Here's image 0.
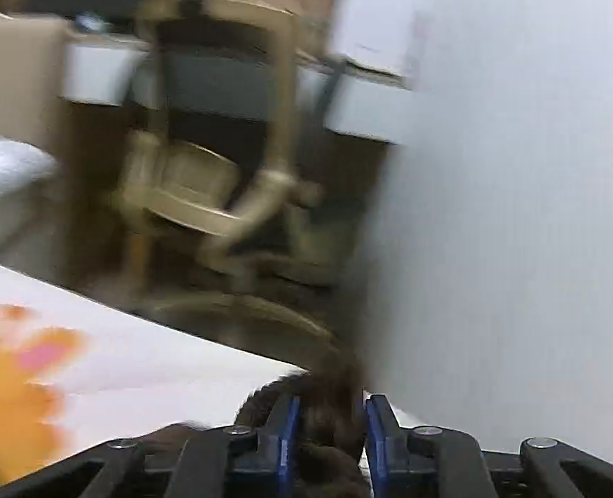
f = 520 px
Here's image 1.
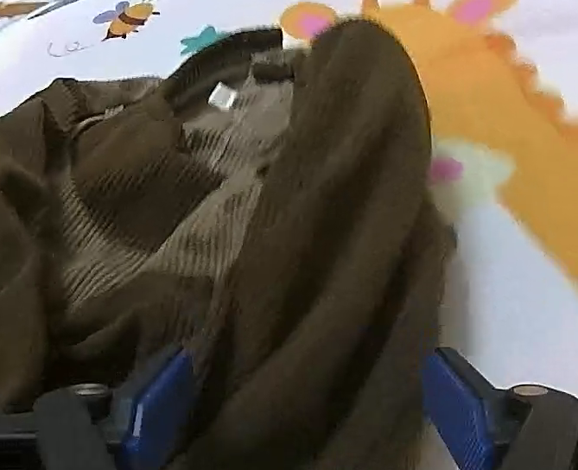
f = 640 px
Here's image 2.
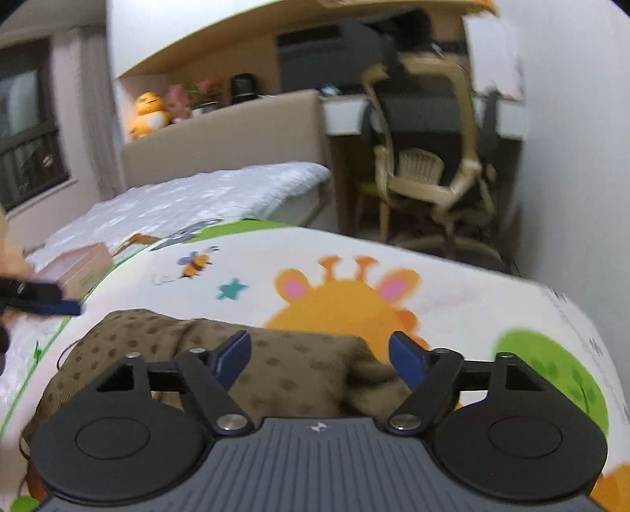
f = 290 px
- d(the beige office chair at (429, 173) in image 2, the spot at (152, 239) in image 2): 0.870 metres
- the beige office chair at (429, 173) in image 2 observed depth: 0.923 metres
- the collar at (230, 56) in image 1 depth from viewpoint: 0.382 metres
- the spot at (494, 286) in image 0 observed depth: 0.743 metres
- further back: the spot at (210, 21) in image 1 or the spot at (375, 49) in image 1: the spot at (210, 21) in image 1
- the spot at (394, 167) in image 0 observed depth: 1.330 metres
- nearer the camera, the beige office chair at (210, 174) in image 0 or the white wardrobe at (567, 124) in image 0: the white wardrobe
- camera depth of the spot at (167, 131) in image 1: 0.306 metres
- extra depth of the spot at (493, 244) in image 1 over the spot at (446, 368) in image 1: 0.135 metres
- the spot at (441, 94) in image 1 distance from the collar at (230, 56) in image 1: 0.130 metres
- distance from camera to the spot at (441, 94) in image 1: 0.350 metres
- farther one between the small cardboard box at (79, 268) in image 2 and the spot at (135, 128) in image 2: the spot at (135, 128) in image 2
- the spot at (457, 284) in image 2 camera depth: 0.310 metres
